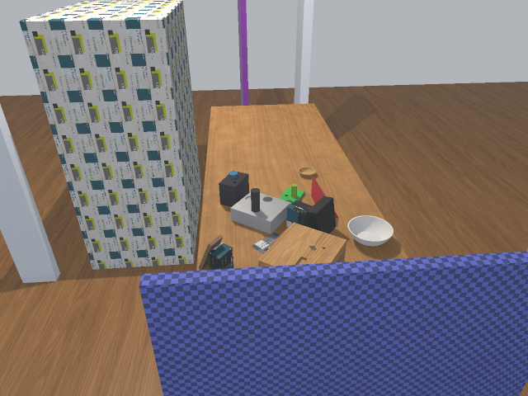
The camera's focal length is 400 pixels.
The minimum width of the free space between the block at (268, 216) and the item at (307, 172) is 8.5 inches.
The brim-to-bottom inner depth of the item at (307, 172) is 0.5 inches.
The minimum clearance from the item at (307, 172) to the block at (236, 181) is 8.0 inches.
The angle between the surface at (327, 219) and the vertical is 11 deg.
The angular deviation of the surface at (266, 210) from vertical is 90 deg.
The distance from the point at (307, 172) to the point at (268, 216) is 14.3 inches.
